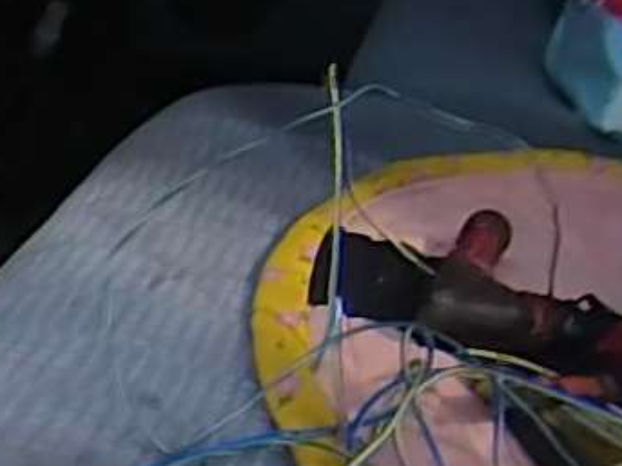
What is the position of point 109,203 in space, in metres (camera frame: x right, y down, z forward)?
(-0.091, -0.013, 0.485)

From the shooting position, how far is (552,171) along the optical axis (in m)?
0.642

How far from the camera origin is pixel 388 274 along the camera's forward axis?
457 mm

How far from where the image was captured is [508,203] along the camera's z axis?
57.8 cm

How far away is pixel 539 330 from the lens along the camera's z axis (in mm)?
422

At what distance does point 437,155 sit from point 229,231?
0.567 feet

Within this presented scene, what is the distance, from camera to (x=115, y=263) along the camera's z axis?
0.436 meters

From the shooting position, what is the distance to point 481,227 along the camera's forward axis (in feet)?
1.588

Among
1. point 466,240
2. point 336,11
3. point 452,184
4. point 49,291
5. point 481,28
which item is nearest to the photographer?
point 49,291

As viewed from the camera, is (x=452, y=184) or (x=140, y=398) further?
(x=452, y=184)

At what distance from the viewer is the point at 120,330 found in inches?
15.40

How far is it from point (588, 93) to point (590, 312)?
1.141 ft

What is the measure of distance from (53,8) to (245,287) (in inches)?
20.16

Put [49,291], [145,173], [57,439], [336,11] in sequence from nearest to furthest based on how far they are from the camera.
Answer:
[57,439] < [49,291] < [145,173] < [336,11]

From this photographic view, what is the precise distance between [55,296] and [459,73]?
536 mm

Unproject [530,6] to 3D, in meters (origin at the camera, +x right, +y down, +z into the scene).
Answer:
(0.234, -0.241, 1.146)

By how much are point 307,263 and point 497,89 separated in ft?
1.424

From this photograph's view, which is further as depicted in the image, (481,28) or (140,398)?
(481,28)

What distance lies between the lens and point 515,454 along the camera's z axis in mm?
380

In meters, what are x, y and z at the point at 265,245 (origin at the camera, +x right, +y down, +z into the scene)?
(-0.020, 0.006, 0.478)

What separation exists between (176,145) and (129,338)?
191 millimetres

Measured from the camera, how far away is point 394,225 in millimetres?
527

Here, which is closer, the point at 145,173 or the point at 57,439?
the point at 57,439
